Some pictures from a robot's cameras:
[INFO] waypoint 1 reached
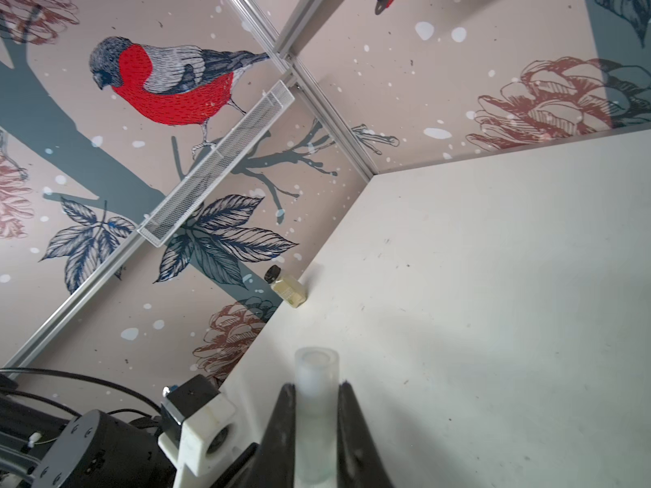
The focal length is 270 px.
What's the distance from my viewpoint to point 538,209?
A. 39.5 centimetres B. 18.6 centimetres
A
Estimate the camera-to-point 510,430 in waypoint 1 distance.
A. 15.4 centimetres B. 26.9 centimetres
B
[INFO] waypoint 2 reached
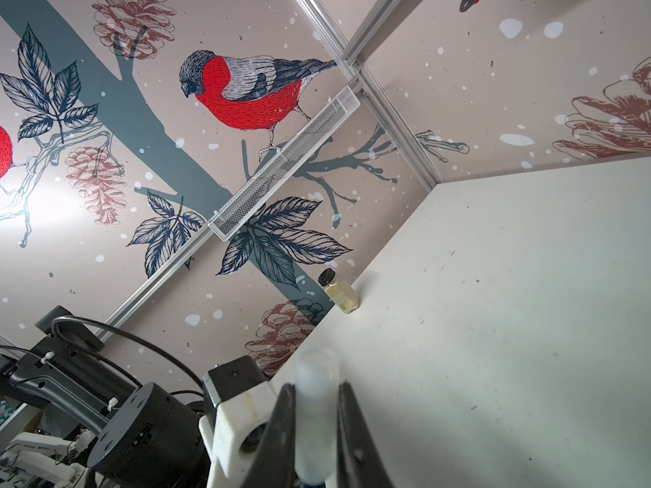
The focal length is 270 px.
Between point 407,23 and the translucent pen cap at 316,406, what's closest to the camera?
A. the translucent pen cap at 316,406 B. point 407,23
A
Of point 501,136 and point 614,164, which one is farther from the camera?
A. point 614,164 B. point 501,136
B
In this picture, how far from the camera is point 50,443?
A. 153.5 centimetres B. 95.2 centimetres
B
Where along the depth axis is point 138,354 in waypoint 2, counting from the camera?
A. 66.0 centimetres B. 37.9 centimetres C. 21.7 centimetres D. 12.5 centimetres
A
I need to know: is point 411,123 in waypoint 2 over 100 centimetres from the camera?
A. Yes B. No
B
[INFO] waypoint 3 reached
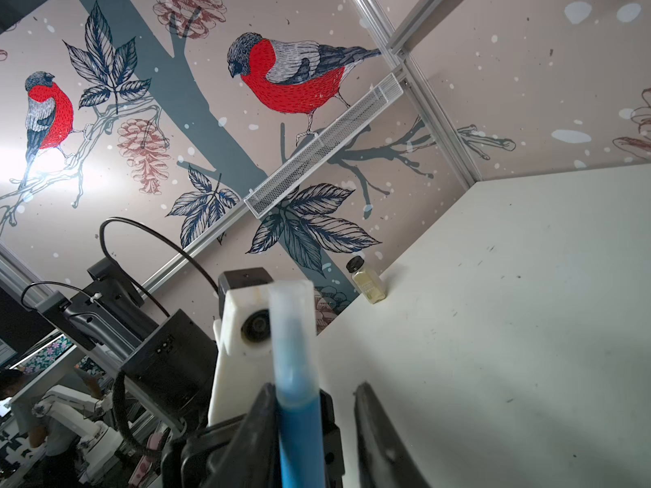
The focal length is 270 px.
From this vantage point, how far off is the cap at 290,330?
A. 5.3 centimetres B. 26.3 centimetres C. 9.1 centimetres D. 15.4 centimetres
C
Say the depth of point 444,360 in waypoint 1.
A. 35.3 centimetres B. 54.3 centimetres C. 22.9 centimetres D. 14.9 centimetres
A
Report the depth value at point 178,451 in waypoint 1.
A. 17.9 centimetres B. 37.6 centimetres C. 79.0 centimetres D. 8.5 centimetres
A
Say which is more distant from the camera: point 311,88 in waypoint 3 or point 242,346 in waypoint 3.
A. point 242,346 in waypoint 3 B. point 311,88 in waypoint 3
B
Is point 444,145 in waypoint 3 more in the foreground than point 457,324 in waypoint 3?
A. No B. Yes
A
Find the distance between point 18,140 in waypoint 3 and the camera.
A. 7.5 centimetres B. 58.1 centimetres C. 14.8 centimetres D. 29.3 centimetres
B
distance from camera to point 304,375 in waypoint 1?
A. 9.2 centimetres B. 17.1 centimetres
A
